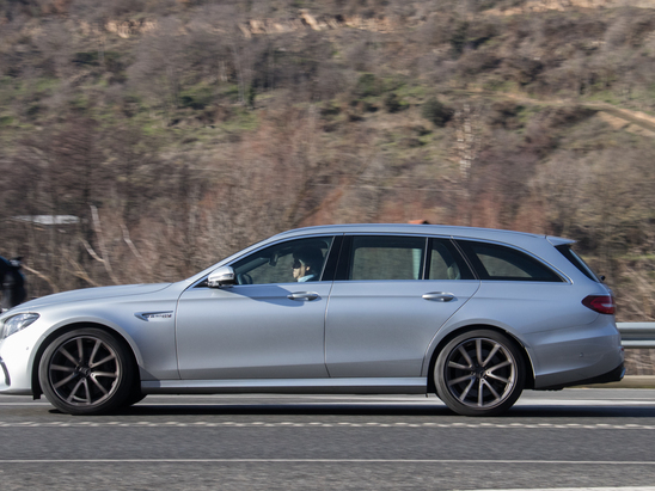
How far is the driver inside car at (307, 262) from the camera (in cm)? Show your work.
Endpoints: (307, 246), (307, 281)
Actual size: about 28.8 cm
Apparent size = 281 - 246 = 35 px
Focal length: about 1870 px
Distance from the camera = focal length * actual size / apparent size = 1870 * 28.8 / 35 = 1538.7 cm
